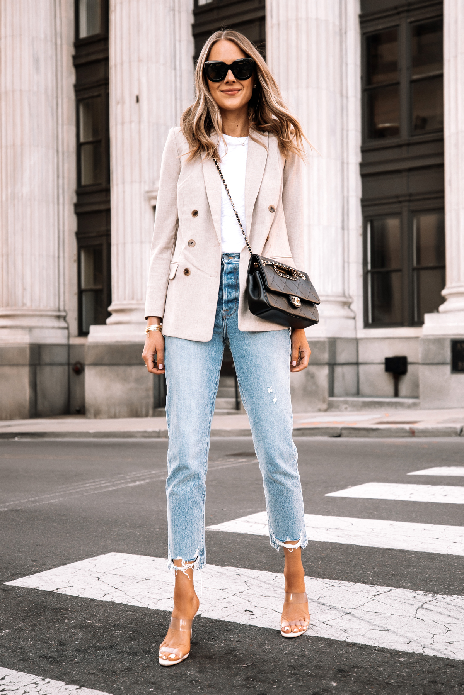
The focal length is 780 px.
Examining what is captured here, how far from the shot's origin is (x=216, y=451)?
1000 centimetres

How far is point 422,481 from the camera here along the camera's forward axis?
6.87m

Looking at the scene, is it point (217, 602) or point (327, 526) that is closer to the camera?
point (217, 602)

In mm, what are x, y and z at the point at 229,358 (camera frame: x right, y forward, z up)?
(-57, 17766, -241)

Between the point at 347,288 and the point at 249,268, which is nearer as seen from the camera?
the point at 249,268

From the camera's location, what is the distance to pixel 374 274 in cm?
1638

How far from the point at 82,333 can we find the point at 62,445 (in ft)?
26.7

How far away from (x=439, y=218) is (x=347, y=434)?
244 inches

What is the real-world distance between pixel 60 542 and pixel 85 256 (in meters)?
15.9

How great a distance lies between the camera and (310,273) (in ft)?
52.0

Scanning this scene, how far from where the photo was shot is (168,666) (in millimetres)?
2846

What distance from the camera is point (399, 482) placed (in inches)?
271

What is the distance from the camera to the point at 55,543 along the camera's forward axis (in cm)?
490

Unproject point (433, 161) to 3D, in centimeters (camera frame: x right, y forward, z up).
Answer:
(400, 1556, 369)

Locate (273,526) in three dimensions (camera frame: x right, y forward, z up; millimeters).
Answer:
(169, 3195, -729)

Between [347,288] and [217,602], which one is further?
[347,288]

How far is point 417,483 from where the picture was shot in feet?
22.2

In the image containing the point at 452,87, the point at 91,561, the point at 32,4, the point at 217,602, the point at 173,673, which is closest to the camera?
the point at 173,673

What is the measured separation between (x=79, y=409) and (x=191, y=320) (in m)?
17.0

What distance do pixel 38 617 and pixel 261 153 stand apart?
7.31 feet

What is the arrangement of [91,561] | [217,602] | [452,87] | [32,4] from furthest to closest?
1. [32,4]
2. [452,87]
3. [91,561]
4. [217,602]

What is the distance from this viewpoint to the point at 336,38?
15.9 metres

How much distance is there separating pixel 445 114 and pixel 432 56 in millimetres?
1750
